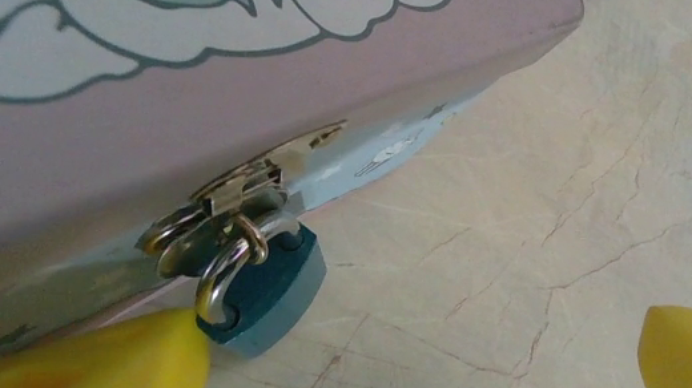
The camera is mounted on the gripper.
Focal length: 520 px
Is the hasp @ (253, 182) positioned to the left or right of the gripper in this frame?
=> left
